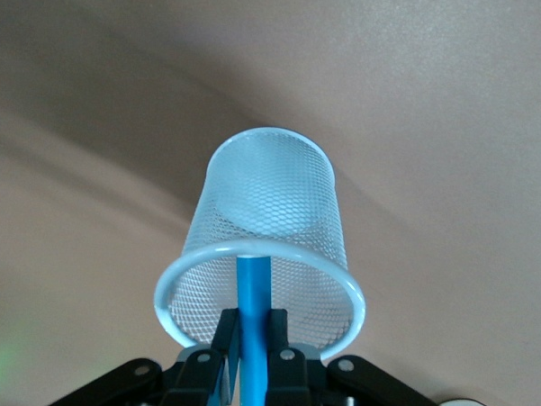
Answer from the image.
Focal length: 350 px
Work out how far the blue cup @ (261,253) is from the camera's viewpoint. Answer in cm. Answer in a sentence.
The blue cup @ (261,253) sits 12.2 cm from the camera.
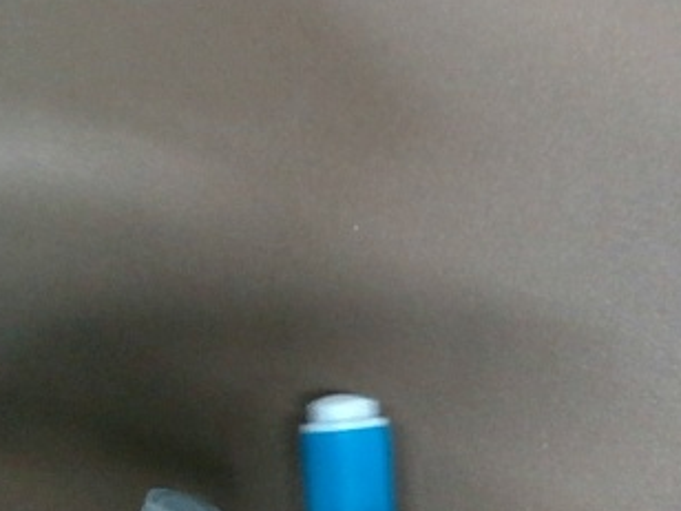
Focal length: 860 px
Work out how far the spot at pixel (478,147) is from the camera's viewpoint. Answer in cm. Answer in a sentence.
The spot at pixel (478,147) sits 16.6 cm from the camera.
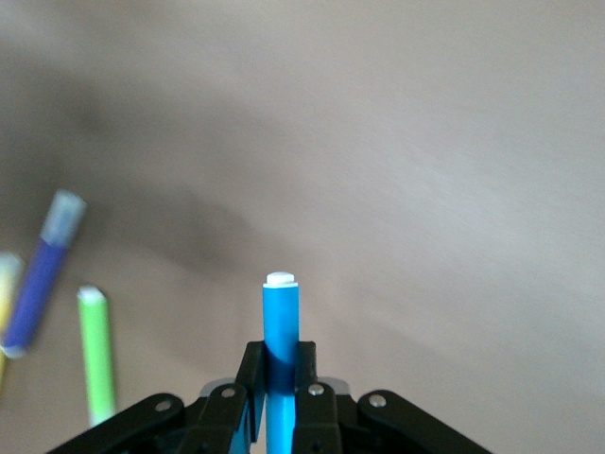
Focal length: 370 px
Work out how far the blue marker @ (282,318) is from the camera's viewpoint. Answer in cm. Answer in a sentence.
The blue marker @ (282,318) sits 14.6 cm from the camera.
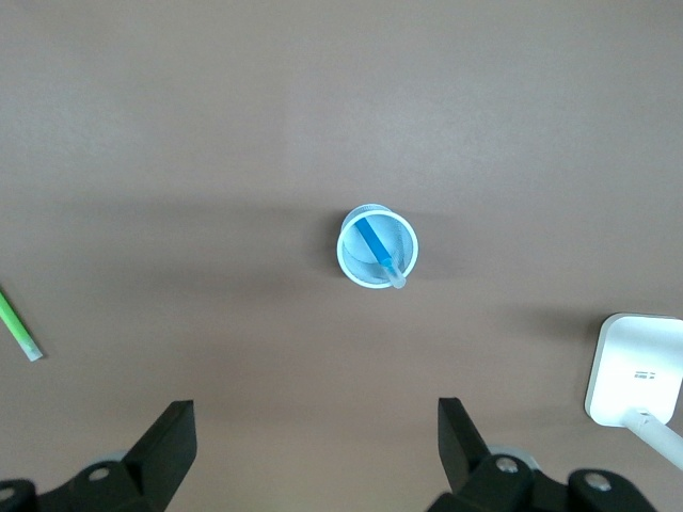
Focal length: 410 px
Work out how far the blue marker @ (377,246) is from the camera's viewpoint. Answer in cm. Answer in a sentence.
The blue marker @ (377,246) sits 49.5 cm from the camera.
